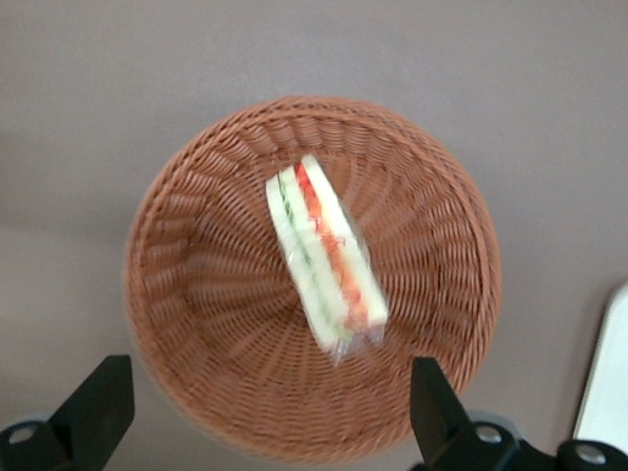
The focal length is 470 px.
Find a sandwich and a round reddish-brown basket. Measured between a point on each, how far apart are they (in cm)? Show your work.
Sandwich: at (326, 261), depth ≈ 31.8 cm
Round reddish-brown basket: at (199, 281), depth ≈ 41.1 cm
Difference in the image plane ≈ 11.0 cm
Depth difference = 41.1 − 31.8 = 9.3 cm
Straight-line distance = √(difference in the image plane² + depth difference²) = √(11.0² + 9.3²) = 14.4 cm
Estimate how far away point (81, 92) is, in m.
0.402
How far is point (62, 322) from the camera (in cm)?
42.5
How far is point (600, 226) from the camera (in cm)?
41.6
